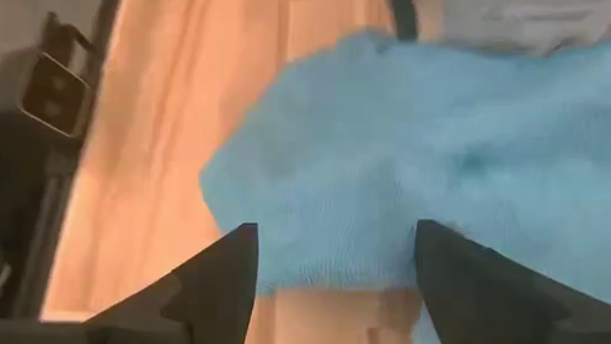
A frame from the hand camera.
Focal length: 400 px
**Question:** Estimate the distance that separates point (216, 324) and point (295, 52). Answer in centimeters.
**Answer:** Best guess: 21.3 cm.

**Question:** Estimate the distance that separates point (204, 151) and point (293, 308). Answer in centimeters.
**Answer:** Best guess: 10.7 cm.

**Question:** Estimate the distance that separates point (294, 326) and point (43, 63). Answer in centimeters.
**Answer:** Best guess: 21.0 cm.

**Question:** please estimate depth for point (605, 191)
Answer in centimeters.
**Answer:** The depth is 15.3 cm.

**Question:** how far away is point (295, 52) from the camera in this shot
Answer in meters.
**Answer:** Approximately 0.255 m.

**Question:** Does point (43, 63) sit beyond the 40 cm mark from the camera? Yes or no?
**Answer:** no

